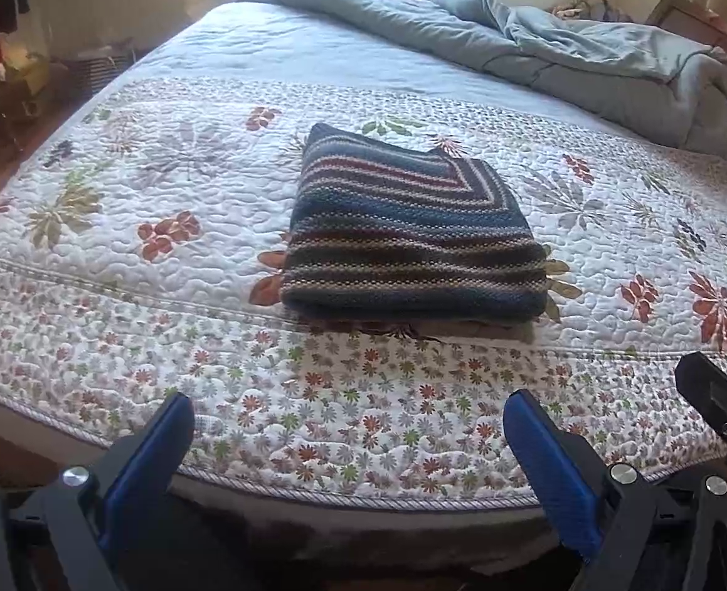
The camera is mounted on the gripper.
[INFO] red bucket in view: No
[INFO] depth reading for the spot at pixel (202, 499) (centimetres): 26.8
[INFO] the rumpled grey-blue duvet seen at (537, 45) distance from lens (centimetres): 86.3
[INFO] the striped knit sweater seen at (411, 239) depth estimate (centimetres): 36.2
